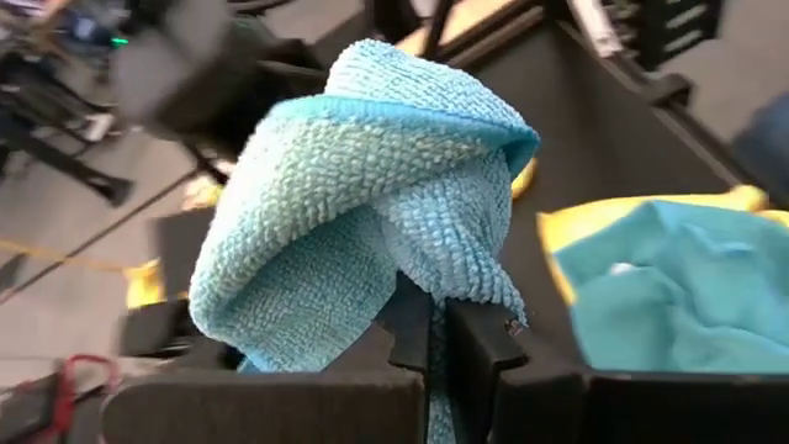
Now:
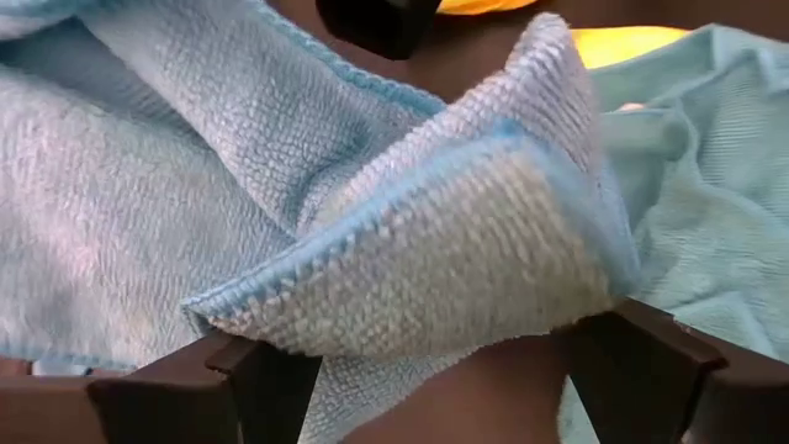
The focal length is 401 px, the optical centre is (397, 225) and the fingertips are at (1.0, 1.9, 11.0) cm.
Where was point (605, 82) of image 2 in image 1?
[593, 247]
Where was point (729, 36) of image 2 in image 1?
[666, 206]
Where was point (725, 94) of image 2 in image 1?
[685, 255]
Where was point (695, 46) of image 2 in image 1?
[646, 213]
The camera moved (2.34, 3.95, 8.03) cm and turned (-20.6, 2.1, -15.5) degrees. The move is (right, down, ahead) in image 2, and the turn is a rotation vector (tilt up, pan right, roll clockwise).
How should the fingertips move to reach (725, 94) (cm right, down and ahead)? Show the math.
Match in image 1: (685, 255)
Lens distortion: small
With the camera's turn undone = (685, 255) rotated by (20.6, -2.1, 15.5) degrees = (666, 185)
Shift in y = 185 − 94 = 91 px
Pixels from centre = 185 − 225 = -40 px
Depth = (focal length × move down − pixels from centre × move ahead) ÷ shift = (401 × 3.95 − (-40) × 8.03) ÷ 91 = (1583.95 − (-321.2)) ÷ 91 = 1905.15 ÷ 91 = 20.9 cm
Right of the camera ≈ 17.3 cm
Down from the camera ≈ -7.0 cm
Offset = (right, down, depth) − fingertips = (17.3, -7.0, 20.9) − (1.0, 1.9, 11.0) = (16.3, -8.9, 9.9) cm
Is that point where the fingertips would close? no
